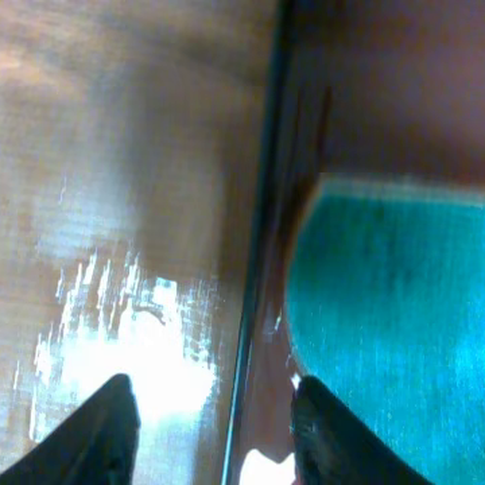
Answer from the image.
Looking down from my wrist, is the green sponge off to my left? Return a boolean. false
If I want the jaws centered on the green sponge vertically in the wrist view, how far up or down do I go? 2.4 cm up
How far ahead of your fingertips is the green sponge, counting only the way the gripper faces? around 1.9 cm
